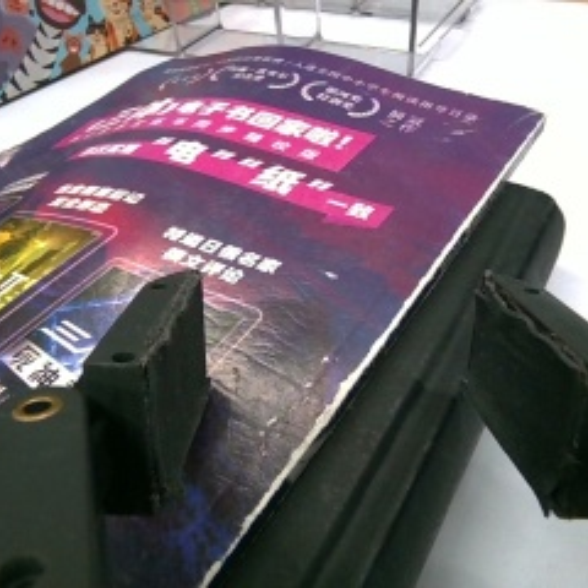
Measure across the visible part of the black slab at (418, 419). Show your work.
Actual size: about 2.9 cm
Edges: (362, 378), (469, 457)
Size in pixels = sqrt((469 - 362)^2 + (457 - 378)^2) = 133 px
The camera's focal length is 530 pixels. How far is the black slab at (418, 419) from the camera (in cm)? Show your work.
Distance = focal length * actual size / size in pixels = 530 * 2.9 / 133 = 11.6 cm
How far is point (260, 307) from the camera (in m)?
0.123
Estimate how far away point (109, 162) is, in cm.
17.6
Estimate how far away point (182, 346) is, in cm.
8.3
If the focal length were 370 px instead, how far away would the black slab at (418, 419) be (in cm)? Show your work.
Distance = focal length * actual size / size in pixels = 370 * 2.9 / 133 = 8.1 cm
